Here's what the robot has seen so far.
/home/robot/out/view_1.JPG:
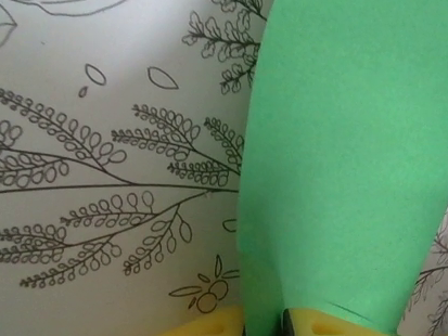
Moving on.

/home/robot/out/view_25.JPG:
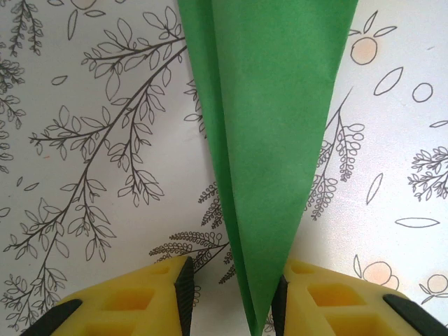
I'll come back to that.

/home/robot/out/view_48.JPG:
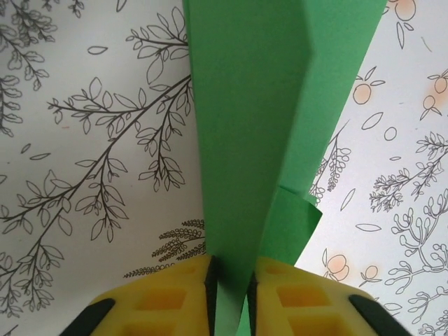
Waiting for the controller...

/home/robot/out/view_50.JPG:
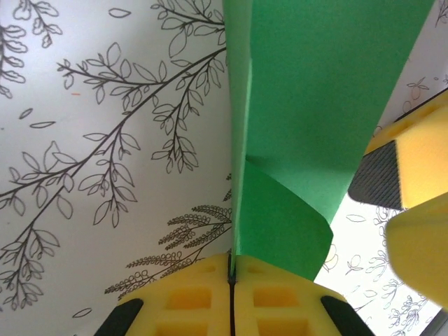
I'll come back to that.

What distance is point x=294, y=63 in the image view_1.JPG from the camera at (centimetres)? Approximately 9.1 centimeters
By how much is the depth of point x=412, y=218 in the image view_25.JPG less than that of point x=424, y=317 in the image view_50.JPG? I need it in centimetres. 8.3 centimeters
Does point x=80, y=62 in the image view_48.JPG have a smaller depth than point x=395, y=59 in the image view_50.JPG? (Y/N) Y
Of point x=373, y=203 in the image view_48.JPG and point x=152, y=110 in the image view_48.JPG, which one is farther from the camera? Point x=373, y=203 in the image view_48.JPG
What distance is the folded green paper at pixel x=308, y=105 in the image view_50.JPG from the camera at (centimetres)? Approximately 10.7 centimeters
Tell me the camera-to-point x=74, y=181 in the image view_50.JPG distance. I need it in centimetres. Approximately 7.9 centimeters
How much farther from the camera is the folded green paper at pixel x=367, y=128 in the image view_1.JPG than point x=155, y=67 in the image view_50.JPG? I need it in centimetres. 2.1 centimeters
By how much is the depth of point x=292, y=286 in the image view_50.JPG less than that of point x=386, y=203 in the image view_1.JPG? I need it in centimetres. 4.4 centimeters
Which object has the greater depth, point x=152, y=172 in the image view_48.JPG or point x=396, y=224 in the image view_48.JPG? Point x=396, y=224 in the image view_48.JPG
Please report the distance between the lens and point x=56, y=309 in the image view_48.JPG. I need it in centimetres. Approximately 9.4 centimeters
